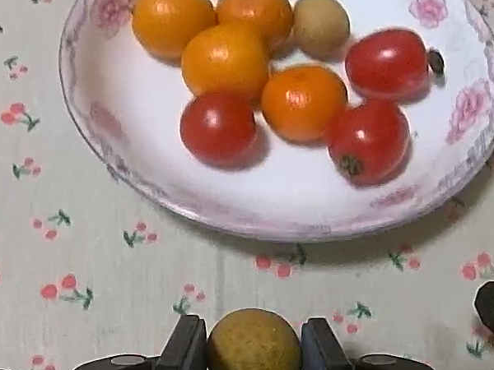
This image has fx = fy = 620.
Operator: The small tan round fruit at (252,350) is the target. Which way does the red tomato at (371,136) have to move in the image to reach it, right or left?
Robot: left
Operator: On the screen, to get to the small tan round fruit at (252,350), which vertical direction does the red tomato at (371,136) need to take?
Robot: down
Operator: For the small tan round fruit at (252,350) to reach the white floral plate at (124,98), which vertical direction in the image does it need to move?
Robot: up
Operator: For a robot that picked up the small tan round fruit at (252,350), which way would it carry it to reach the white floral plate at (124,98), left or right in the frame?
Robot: left
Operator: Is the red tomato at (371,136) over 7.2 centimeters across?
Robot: No
